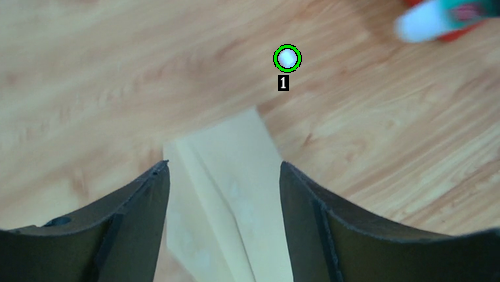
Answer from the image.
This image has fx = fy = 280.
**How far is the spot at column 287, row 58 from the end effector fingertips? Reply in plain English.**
The gap is 26cm.

